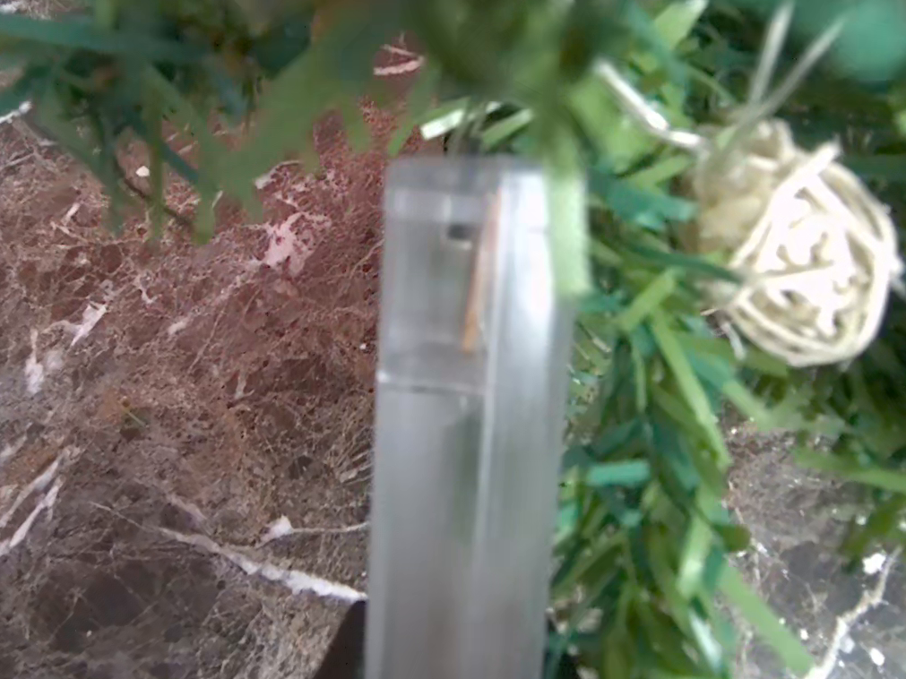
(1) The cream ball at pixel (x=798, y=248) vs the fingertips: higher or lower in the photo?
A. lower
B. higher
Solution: B
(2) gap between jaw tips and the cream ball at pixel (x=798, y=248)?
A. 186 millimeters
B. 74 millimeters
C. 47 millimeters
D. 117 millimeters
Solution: B
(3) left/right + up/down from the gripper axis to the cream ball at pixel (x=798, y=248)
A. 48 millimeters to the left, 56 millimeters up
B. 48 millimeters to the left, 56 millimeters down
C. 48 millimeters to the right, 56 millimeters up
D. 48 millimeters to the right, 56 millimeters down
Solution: C
